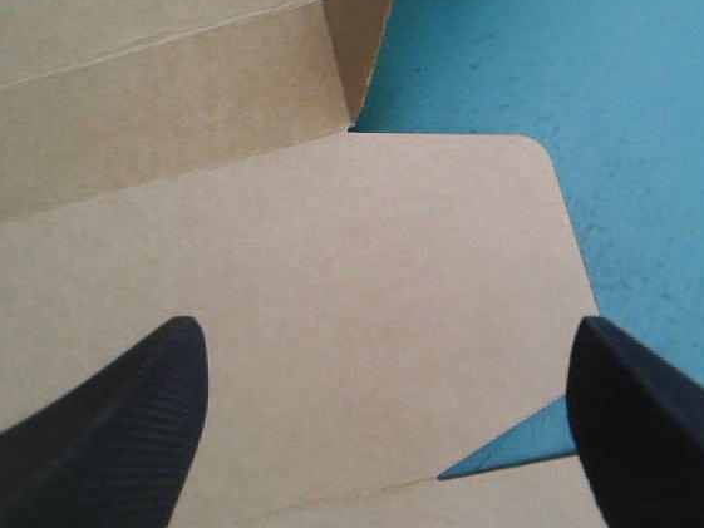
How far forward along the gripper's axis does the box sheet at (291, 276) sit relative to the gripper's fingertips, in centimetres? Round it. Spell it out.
Twenty centimetres
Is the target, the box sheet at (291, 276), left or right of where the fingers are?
Left
